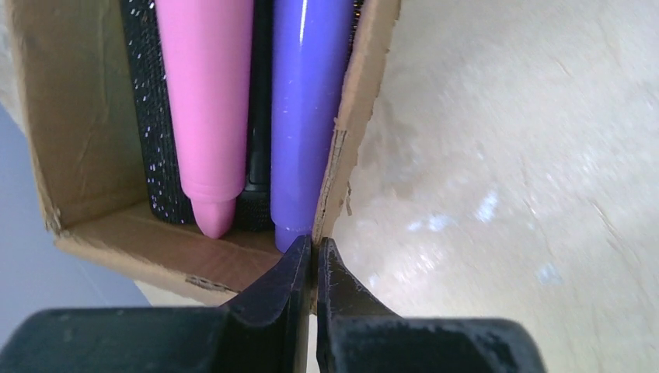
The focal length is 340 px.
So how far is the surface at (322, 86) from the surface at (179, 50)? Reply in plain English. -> Around 6 centimetres.
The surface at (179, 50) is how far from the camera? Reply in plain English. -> Depth: 14 centimetres.
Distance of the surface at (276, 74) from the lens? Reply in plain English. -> It's roughly 15 centimetres from the lens.
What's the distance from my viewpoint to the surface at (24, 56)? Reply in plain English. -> I'd estimate 16 centimetres.
